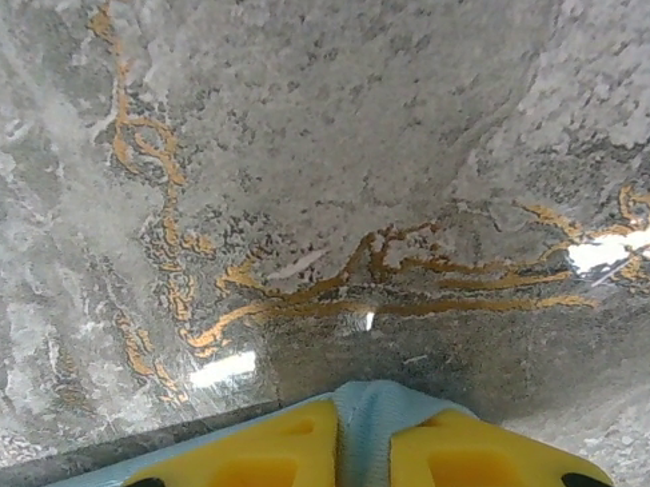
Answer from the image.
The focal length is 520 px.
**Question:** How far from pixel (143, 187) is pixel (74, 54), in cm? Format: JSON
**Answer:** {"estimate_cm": 2.0}

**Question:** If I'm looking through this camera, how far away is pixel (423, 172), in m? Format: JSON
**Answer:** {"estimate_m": 0.073}

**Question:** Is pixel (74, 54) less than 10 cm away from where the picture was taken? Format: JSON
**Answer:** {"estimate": true}

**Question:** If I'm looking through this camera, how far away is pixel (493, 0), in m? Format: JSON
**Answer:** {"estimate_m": 0.062}

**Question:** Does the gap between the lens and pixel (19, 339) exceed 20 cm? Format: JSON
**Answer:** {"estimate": false}

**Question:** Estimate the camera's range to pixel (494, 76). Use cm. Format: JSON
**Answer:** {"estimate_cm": 6.6}

